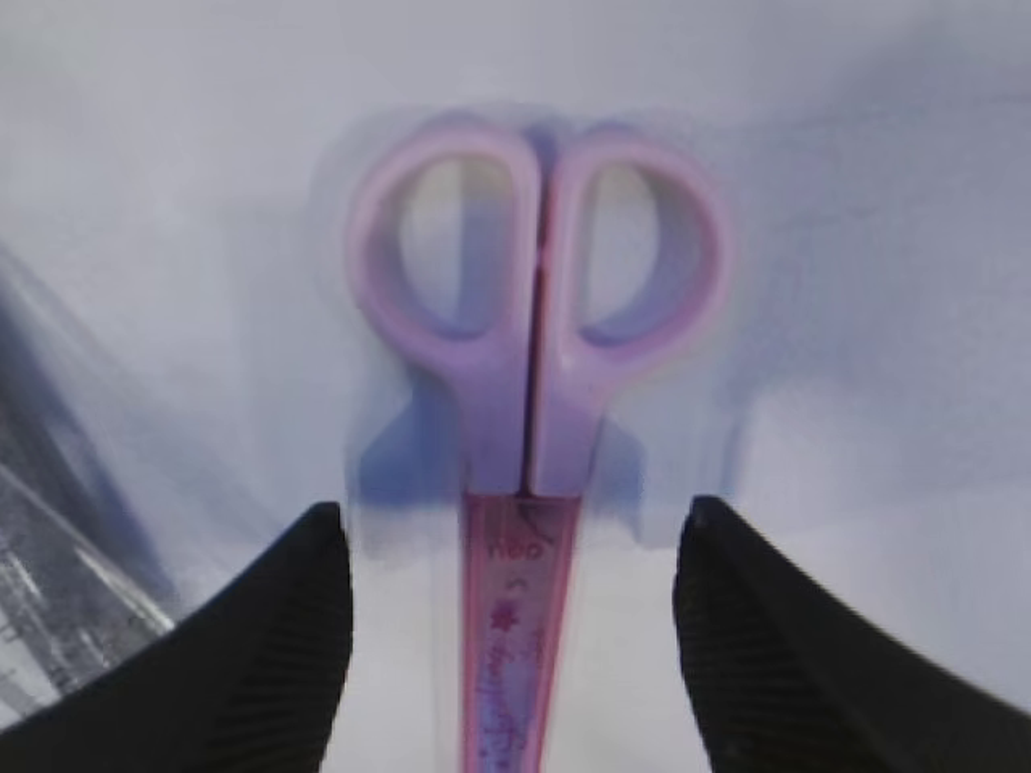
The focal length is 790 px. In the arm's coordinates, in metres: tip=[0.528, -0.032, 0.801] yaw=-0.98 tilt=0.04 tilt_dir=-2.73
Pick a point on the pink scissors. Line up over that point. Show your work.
Pink scissors: pixel (532, 403)
Spot straight below the gripper: (511, 521)
Gap right in the picture ≈ 0.004 m
Gap up in the picture ≈ 0.018 m
Picture right, in the arm's axes = (cos(yaw), sin(yaw)) = (cos(-0.98), sin(-0.98)) = (0.557, -0.830)
Picture up, in the arm's axes = (-sin(yaw), cos(yaw)) = (0.830, 0.557)
Move = gap right · picture right + gap up · picture up = 0.004 · (0.557, -0.830) + 0.018 · (0.830, 0.557) = (0.017, 0.007) m
Goal = tip + move = (0.528, -0.032) + (0.017, 0.007) = (0.545, -0.025) m
Length of the move = √(0.017² + 0.007²) = 0.018 m
Already lined up (within 0.02 m)? 0.018 < 0.02, so yes
